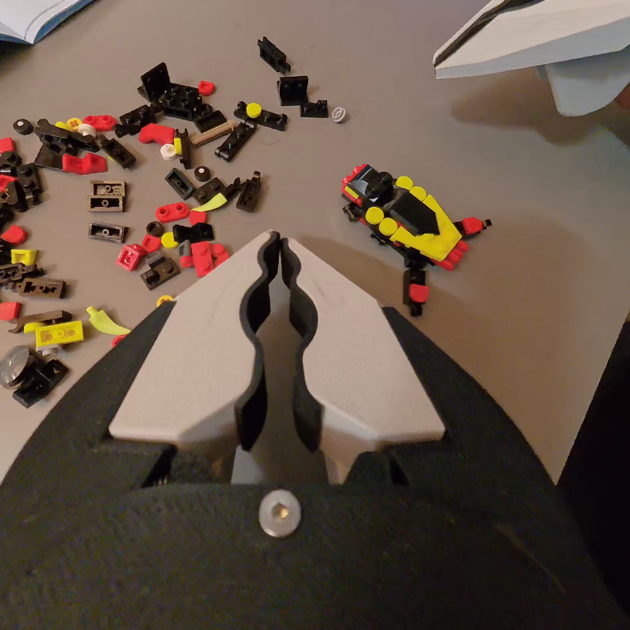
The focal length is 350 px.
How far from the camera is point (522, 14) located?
0.127m

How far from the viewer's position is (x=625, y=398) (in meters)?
0.183

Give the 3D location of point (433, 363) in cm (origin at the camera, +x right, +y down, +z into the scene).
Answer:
(2.6, 1.0, 8.4)

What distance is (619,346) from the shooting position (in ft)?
0.671

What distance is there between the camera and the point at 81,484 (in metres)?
0.058

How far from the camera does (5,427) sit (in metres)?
0.133

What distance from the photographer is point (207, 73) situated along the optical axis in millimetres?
184

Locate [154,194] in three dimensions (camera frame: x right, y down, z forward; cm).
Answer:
(-8.1, -6.1, 16.4)

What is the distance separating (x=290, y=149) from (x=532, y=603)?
187mm

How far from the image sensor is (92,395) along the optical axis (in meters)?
0.070

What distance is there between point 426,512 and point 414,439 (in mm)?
15

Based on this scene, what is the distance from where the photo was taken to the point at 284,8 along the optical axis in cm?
20.4

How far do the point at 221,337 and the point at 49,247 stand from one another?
0.407 ft

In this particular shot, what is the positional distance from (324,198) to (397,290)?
60 mm

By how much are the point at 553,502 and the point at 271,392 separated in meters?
0.108

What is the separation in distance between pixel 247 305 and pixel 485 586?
7.1 cm

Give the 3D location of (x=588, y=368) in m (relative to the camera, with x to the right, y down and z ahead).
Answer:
(0.128, 0.023, 0.183)

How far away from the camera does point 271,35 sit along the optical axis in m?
0.198
